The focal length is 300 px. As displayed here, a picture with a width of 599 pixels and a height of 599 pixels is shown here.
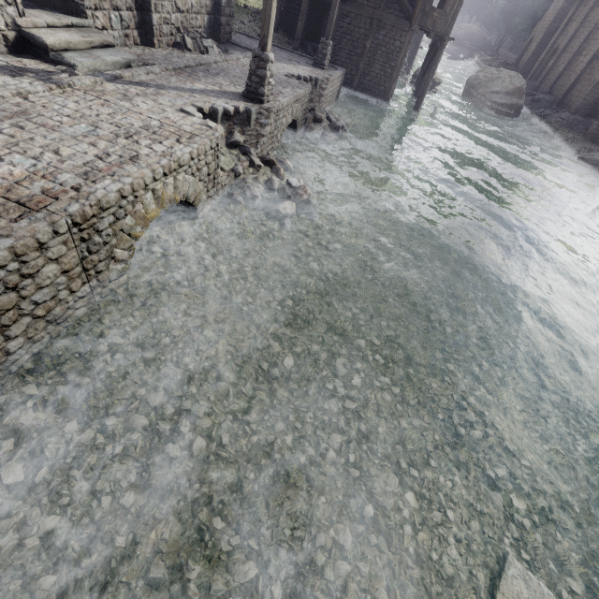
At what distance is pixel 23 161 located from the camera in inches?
185

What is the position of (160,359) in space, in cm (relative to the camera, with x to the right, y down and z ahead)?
(-227, 98, 489)

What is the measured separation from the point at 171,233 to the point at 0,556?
5.55 metres

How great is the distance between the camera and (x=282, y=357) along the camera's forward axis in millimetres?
5449

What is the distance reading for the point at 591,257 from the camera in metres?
13.2

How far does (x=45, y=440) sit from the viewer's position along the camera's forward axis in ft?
12.4

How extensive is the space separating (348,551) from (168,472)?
2607 millimetres

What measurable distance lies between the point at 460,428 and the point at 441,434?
47cm

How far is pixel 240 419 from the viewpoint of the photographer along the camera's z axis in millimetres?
4668

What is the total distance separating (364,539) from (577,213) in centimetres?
2143

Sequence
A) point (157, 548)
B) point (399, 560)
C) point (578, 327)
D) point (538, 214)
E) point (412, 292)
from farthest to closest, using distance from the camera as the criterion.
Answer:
point (538, 214) > point (578, 327) > point (412, 292) > point (399, 560) > point (157, 548)

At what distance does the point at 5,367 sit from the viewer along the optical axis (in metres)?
3.95

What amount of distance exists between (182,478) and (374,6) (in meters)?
26.4

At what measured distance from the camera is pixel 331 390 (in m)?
5.49

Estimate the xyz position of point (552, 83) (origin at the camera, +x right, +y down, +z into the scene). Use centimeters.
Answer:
(3120, -2658, 3691)

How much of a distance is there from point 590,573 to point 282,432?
5.24 meters

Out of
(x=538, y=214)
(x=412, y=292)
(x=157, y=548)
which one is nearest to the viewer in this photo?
(x=157, y=548)

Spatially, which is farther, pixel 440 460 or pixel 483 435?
pixel 483 435

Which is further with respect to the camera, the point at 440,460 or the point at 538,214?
the point at 538,214

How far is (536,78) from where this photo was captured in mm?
42812

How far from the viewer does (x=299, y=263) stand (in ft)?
24.7

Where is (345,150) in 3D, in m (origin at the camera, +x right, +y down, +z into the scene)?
(2.16, -6.95, 13.94)

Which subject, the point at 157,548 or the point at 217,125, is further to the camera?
the point at 217,125
